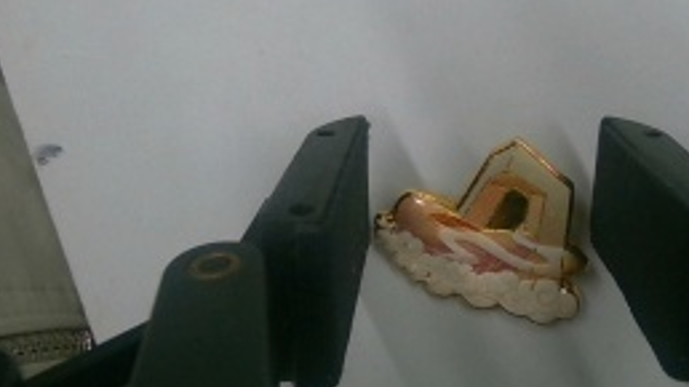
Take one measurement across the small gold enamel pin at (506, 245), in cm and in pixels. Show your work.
Real size ≈ 2.9 cm
Edge pixels: (425, 286), (569, 215)
Size in pixels = √((569 − 425)² + (286 − 215)²) = 161 px
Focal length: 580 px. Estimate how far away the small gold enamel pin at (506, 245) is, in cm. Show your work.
Distance = focal length × real size ÷ size in pixels = 580 × 2.9 ÷ 161 = 10.4 cm
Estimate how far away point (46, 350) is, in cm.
11.7
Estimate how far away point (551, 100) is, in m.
0.116
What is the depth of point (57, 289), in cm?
12.7
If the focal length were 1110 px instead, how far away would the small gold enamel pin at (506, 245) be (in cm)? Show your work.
Distance = focal length × real size ÷ size in pixels = 1110 × 2.9 ÷ 161 = 20.0 cm
